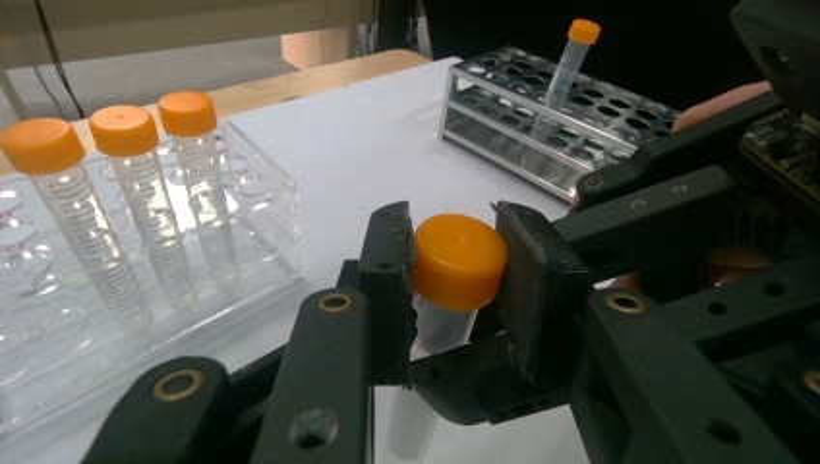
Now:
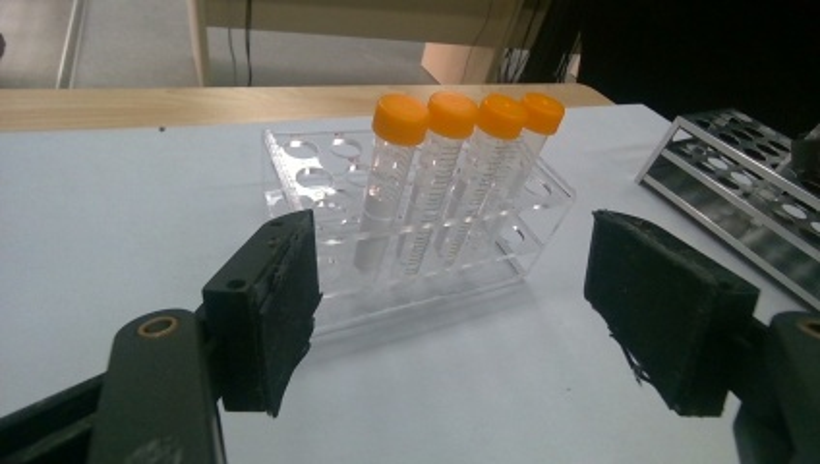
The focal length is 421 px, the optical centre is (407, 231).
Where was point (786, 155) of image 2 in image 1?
[549, 82]
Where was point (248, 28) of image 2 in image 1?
[57, 62]
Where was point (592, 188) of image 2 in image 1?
[390, 156]
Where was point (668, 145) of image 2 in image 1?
[452, 97]
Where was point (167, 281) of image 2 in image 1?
out of view
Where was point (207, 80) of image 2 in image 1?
hidden
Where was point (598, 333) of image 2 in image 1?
hidden
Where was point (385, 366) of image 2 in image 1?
hidden
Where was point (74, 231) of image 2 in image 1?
out of view
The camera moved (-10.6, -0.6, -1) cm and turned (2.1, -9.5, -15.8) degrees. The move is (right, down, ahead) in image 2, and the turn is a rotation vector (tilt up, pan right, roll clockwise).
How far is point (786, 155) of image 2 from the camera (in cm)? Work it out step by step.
In image 1: (549, 82)
Lens distortion: small
With the camera's turn undone = (549, 82) rotated by (-2.1, 9.5, 15.8) degrees = (666, 145)
Shift in x = 666 − 786 = -120 px
Pixels from centre = 666 − 407 = 259 px
Depth = (focal length × move right − pixels from centre × move ahead) ÷ shift = (421 × (-10.6) − 259 × (-1)) ÷ (-120) = (-4462.6 − (-259)) ÷ (-120) = -4203.6 ÷ (-120) = 35.0 cm
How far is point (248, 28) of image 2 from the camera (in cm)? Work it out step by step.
In image 1: (57, 62)
Lens distortion: small
With the camera's turn undone = (57, 62) rotated by (-2.1, 9.5, 15.8) degrees = (213, 26)
Shift in x = 213 − 248 = -35 px
Pixels from centre = 213 − 407 = -194 px
Depth = (focal length × move right − pixels from centre × move ahead) ÷ shift = (421 × (-10.6) − (-194) × (-1)) ÷ (-35) = (-4462.6 − 194) ÷ (-35) = -4656.6 ÷ (-35) = 133.0 cm
